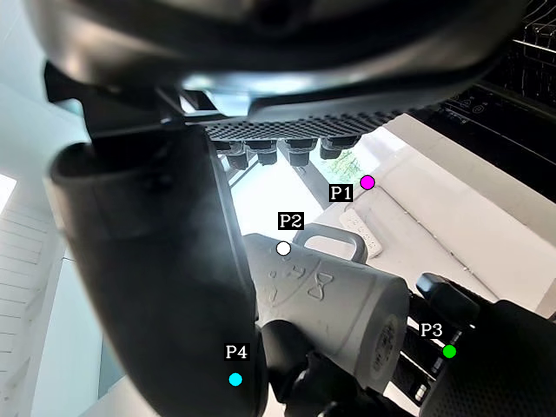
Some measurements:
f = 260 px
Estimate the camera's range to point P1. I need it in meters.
Approximately 1.134 meters.
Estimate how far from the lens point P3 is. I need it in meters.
That's 0.152 meters.
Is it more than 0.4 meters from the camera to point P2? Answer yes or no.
no
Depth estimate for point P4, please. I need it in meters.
About 0.068 meters from the camera.
